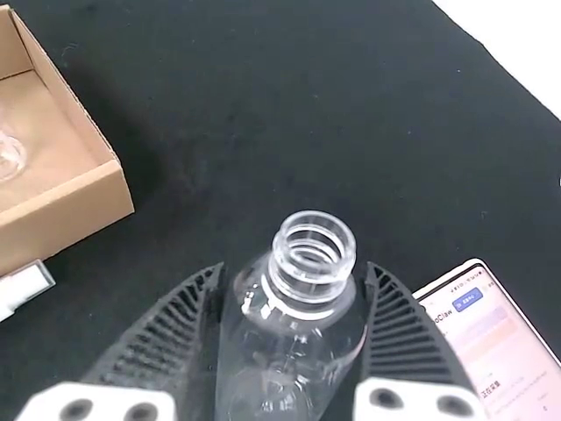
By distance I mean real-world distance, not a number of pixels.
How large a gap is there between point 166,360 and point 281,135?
0.216 metres

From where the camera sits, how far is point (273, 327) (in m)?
0.113

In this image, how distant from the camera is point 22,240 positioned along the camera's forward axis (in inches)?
8.19

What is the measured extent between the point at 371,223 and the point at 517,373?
0.122 m

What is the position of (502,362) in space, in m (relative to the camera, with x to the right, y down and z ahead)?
(0.136, 0.094, 0.238)

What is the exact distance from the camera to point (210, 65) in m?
0.305

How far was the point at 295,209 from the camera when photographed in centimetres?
26.3

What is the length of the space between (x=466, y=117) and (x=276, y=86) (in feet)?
0.501

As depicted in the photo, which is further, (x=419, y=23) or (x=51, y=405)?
(x=419, y=23)

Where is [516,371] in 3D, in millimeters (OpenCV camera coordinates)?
(144, 99, 237)

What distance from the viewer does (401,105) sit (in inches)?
12.33

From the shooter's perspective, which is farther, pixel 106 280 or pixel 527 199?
pixel 527 199

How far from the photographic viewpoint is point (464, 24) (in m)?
0.363

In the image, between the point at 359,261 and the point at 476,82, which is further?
the point at 476,82

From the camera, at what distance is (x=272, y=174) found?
27.2 centimetres

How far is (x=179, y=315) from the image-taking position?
103mm

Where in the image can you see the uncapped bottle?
(311,249)

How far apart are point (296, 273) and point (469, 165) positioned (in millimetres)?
243
